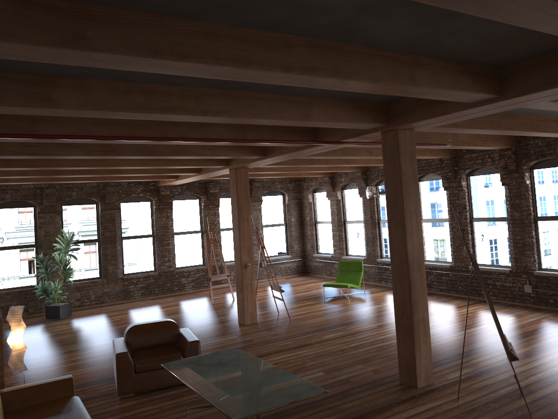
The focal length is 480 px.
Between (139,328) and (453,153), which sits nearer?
(139,328)

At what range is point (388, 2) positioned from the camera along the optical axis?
2.86 metres

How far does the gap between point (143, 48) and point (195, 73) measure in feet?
1.51

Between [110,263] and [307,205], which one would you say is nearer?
[110,263]

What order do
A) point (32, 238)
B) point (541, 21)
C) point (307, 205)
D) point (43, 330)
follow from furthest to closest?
point (307, 205) → point (32, 238) → point (43, 330) → point (541, 21)

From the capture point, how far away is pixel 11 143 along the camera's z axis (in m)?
6.25

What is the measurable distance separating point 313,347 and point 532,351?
10.3ft

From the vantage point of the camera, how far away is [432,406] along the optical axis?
5167 millimetres

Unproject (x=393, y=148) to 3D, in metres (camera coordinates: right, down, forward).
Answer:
(1.40, -0.47, 5.88)

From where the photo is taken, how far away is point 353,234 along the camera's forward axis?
14164mm

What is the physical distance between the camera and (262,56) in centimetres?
316

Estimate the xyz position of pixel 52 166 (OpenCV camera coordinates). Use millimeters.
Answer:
(-3680, -332, 7828)

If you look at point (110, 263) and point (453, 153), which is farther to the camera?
point (110, 263)

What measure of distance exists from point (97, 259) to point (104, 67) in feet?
35.9

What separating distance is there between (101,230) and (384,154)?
9.24 m

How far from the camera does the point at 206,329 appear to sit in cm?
931

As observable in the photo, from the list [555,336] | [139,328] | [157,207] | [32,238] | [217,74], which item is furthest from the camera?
[157,207]

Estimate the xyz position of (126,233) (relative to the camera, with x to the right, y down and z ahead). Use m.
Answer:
(-4.20, 1.28, 13.28)

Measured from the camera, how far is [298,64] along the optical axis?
3306 mm

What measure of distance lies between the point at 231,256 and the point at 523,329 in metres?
8.87

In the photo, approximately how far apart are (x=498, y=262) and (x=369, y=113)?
634cm

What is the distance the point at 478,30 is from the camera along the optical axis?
3.45m

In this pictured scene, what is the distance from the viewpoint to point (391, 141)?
19.4ft
